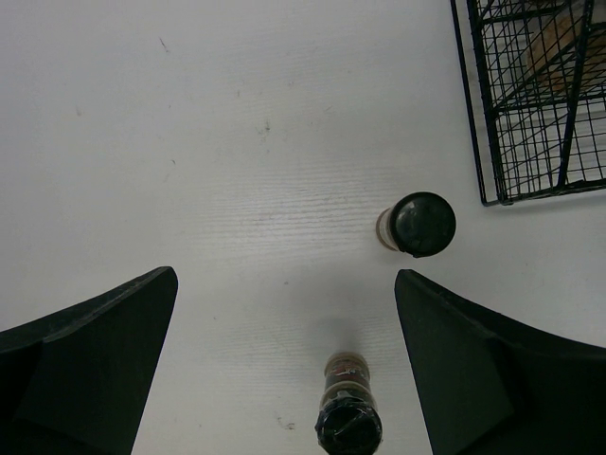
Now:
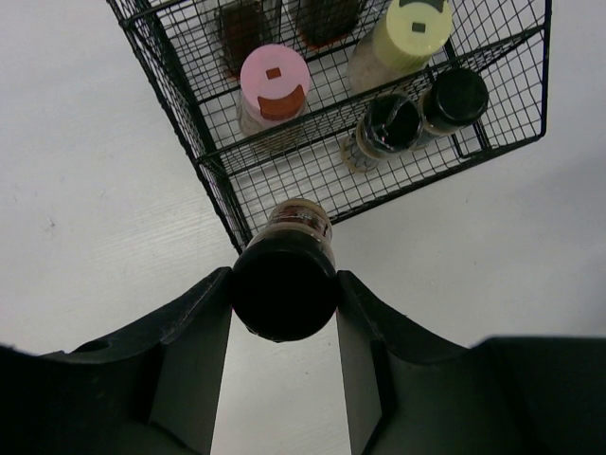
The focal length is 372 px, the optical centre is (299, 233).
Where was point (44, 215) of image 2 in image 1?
[262, 115]
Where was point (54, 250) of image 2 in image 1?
[260, 154]
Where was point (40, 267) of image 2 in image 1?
[240, 169]
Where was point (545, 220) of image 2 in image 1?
out of view
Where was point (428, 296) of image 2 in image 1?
out of view
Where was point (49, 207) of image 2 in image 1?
[270, 107]
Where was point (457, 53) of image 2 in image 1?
out of view
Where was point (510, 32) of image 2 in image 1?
out of view
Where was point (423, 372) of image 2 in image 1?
on the gripper
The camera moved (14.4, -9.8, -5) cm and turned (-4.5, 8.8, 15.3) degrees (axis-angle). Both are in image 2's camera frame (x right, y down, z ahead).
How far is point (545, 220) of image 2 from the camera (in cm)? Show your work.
Match in image 1: out of view, so can't triangulate
Depth by eye ≈ 40.8 cm
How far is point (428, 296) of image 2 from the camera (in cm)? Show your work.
Match in image 1: out of view, so can't triangulate
Depth by eye ≈ 40.5 cm
